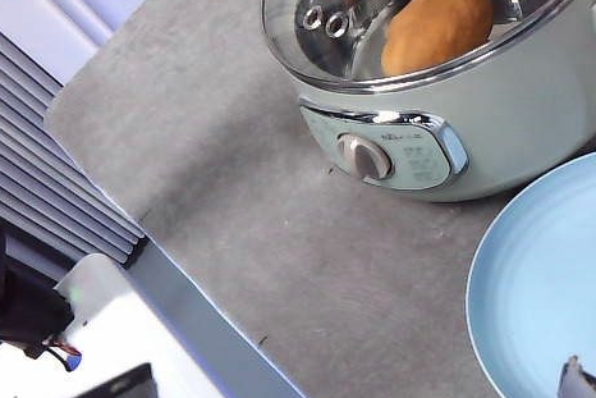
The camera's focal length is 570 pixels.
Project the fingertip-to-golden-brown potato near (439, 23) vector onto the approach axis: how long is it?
around 293 millimetres

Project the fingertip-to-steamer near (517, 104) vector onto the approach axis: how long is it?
around 229 millimetres

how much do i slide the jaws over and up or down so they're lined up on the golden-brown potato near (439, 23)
right: 52 millimetres / up: 84 millimetres

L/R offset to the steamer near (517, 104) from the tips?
right: 91 millimetres

